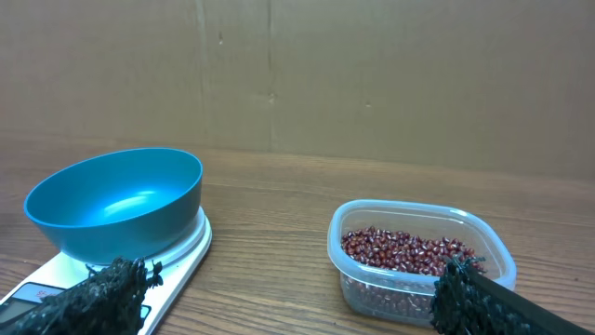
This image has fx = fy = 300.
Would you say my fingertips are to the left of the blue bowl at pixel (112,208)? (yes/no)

No.

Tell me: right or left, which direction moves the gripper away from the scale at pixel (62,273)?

Right.

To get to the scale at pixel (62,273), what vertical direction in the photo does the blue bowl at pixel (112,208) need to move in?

Down.

